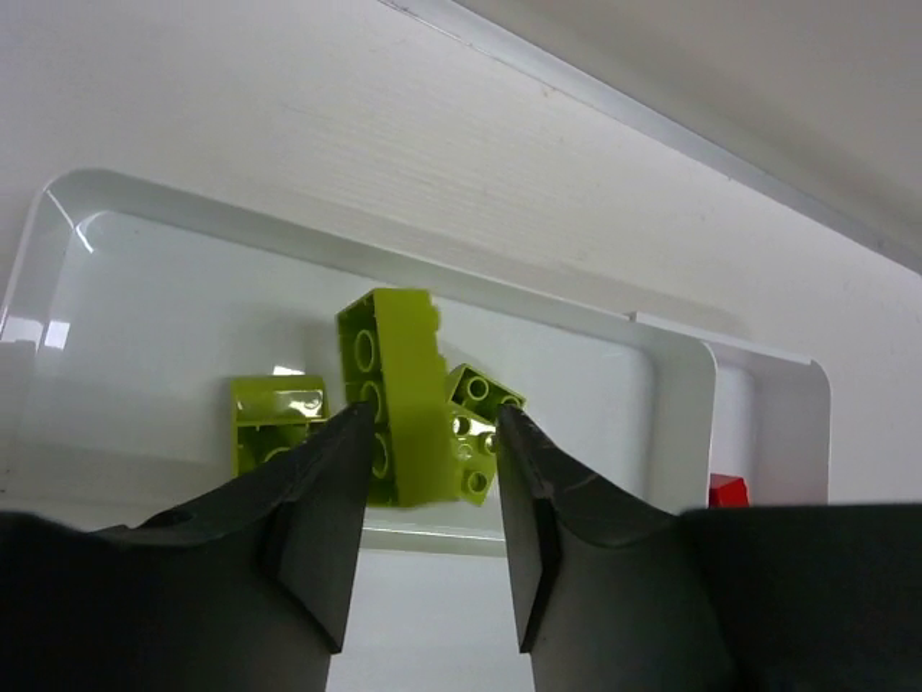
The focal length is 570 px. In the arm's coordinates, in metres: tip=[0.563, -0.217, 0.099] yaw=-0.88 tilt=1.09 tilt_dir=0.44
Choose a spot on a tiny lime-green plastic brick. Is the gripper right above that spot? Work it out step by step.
Tiny lime-green plastic brick: pixel (389, 349)
Spot straight below the gripper: (421, 417)
Offset right in the picture: about -0.009 m
Offset up in the picture: about 0.019 m
Picture right, in the arm's axes = (cos(yaw), sin(yaw)) = (cos(-0.88), sin(-0.88)) = (0.637, -0.771)
Picture up, in the arm's axes = (-sin(yaw), cos(yaw)) = (0.771, 0.637)
Move = offset right * picture right + offset up * picture up = -0.009 * (0.637, -0.771) + 0.019 * (0.771, 0.637) = (0.009, 0.019) m
Target = tip + move = (0.563, -0.217) + (0.009, 0.019) = (0.572, -0.198) m
Length of the move = sqrt(0.009^2 + 0.019^2) = 0.021 m
Lined up (within 0.02 m)? 0.021 >= 0.02, so no
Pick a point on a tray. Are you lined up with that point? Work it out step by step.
Tray: pixel (151, 294)
Spot straight below the gripper: (421, 417)
Offset right in the picture: about -0.075 m
Offset up in the picture: about 0.043 m
Picture right, in the arm's axes = (cos(yaw), sin(yaw)) = (cos(-0.88), sin(-0.88)) = (0.637, -0.771)
Picture up, in the arm's axes = (-sin(yaw), cos(yaw)) = (0.771, 0.637)
Move = offset right * picture right + offset up * picture up = -0.075 * (0.637, -0.771) + 0.043 * (0.771, 0.637) = (-0.015, 0.085) m
Target = tip + move = (0.563, -0.217) + (-0.015, 0.085) = (0.548, -0.132) m
Length of the move = sqrt((-0.015)^2 + 0.085^2) = 0.086 m
Lined up (within 0.02 m)? 0.086 >= 0.02, so no
